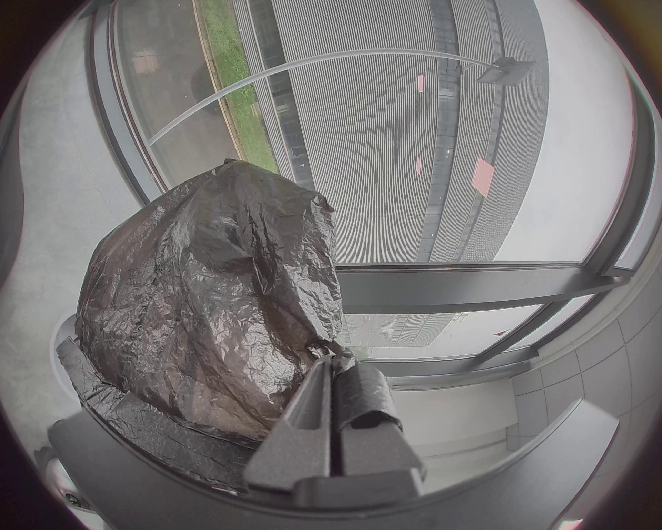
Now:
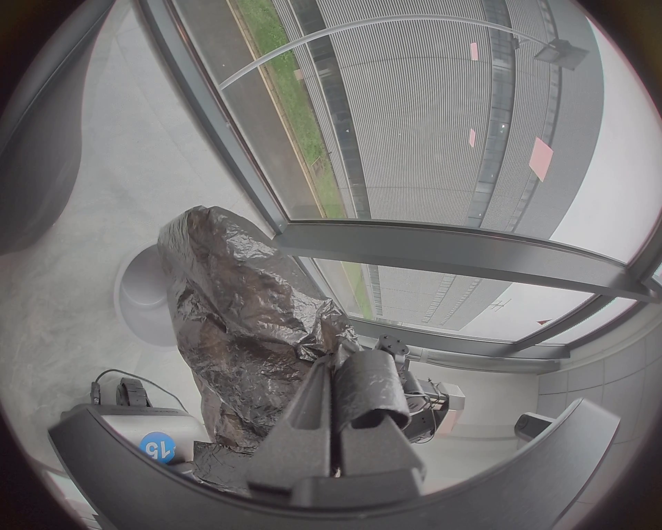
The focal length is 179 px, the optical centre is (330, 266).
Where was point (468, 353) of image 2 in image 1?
[431, 375]
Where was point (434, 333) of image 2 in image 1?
[394, 360]
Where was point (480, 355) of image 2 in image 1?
[444, 374]
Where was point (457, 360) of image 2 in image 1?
[423, 382]
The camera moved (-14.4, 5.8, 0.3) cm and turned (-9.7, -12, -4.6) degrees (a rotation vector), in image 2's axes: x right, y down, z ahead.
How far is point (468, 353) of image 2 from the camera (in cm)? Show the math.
Match in image 1: (431, 375)
Lens distortion: too large to triangulate
Estimated depth: about 146.3 cm
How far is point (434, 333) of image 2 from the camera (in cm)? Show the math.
Match in image 1: (394, 360)
Lens distortion: too large to triangulate
Estimated depth: about 166.0 cm
